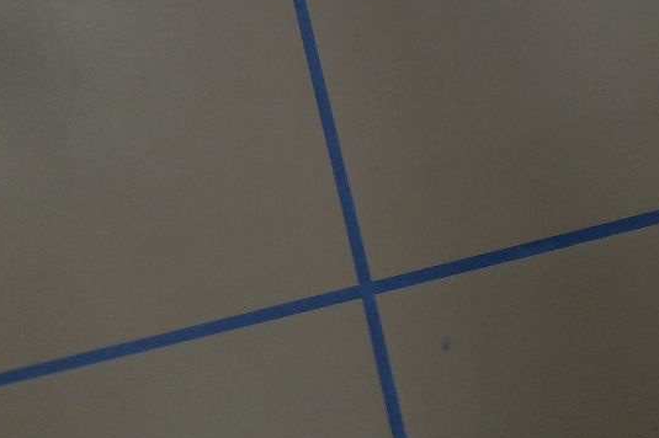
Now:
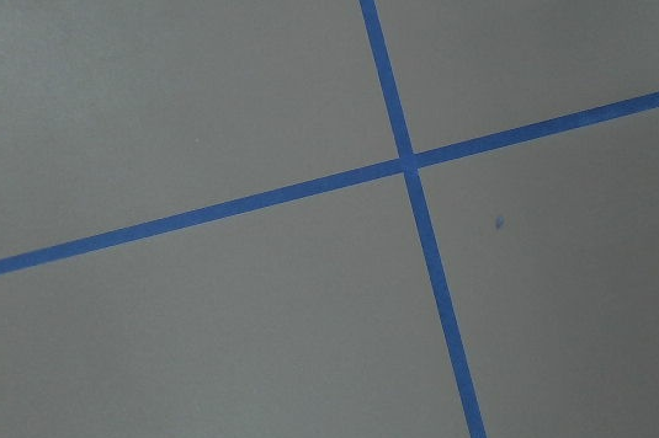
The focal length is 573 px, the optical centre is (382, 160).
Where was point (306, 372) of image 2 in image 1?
out of view
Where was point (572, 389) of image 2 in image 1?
out of view
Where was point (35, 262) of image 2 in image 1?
out of view
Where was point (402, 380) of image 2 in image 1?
out of view
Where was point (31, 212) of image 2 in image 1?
out of view
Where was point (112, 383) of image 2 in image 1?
out of view
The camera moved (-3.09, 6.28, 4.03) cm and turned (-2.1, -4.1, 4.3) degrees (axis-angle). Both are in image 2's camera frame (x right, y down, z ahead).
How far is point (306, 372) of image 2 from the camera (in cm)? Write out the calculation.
In image 1: out of view, so can't triangulate
Depth by eye ≈ 38.5 cm
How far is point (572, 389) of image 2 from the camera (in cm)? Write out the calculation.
In image 1: out of view, so can't triangulate
Depth by eye ≈ 37.1 cm
